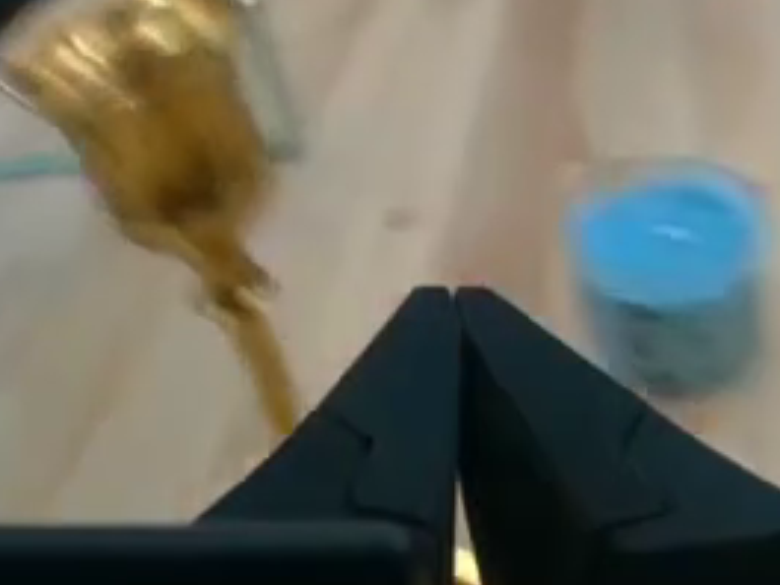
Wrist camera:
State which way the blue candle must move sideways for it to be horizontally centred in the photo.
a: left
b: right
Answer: a
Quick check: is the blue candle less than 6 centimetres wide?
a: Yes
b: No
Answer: a
